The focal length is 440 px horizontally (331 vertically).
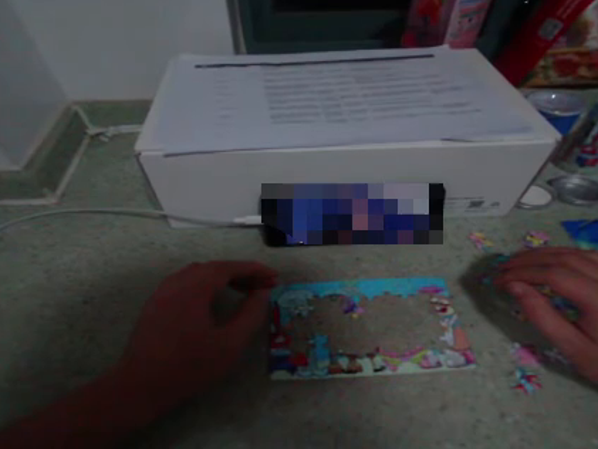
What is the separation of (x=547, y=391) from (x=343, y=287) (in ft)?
0.58

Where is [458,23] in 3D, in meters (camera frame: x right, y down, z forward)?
(0.183, -0.304, 0.496)

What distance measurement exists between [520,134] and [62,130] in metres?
0.48

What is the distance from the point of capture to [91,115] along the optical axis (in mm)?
573

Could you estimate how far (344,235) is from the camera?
39.2 cm

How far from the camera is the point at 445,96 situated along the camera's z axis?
40.4cm

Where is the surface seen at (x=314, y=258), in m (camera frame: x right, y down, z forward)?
(0.015, 0.042, 0.411)

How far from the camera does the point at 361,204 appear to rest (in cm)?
38.9

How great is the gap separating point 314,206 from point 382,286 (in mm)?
110

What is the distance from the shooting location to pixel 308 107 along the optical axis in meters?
0.40

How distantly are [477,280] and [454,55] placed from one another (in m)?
0.32

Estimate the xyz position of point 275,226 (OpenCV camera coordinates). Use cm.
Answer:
(-2.1, 0.3, 39.8)

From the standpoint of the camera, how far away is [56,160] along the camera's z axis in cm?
50.0

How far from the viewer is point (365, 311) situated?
36.3 cm

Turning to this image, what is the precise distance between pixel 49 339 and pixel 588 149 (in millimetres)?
574

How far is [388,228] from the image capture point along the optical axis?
0.39 meters

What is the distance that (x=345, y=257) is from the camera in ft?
1.34

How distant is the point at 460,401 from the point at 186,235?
0.982 ft
